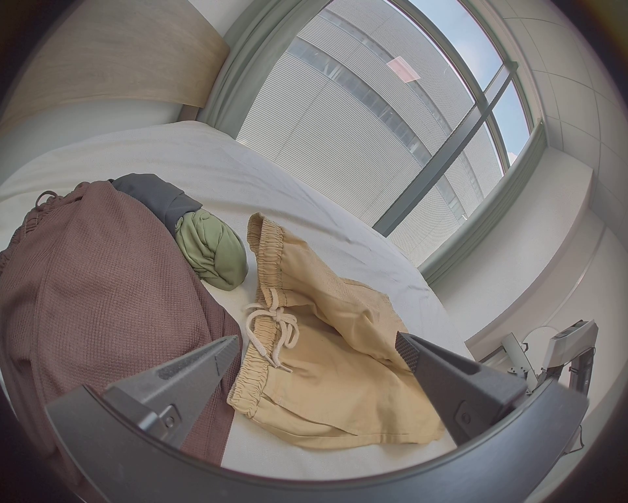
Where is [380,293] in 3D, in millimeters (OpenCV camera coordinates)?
(205, 130, 494)

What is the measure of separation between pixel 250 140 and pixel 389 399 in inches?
52.60

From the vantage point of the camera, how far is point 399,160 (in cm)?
115.9

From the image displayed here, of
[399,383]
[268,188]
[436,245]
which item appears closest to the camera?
[399,383]

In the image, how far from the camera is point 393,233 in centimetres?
144.4

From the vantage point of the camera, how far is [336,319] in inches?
8.43

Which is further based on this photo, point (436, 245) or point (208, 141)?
point (436, 245)

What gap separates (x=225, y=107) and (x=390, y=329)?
1.273 metres

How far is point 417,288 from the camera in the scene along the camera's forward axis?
84.9 cm

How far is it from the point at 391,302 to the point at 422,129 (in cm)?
137.2

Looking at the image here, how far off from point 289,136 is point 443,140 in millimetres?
1285

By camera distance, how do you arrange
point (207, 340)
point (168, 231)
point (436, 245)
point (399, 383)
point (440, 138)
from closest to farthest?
point (207, 340) < point (168, 231) < point (399, 383) < point (440, 138) < point (436, 245)

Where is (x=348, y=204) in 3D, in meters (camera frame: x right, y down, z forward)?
(0.282, -0.384, 1.336)

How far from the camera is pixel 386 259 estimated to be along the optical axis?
2.832 feet

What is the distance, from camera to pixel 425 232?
4.873ft

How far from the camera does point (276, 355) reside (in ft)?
0.575

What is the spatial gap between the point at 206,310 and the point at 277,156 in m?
1.137

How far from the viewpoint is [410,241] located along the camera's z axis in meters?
1.527

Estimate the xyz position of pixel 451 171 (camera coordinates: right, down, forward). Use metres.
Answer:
(1.200, -0.695, 1.131)

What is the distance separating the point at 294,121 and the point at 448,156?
1.223m

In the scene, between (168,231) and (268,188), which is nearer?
(168,231)

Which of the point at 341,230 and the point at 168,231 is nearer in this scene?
the point at 168,231

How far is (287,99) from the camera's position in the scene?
0.832m
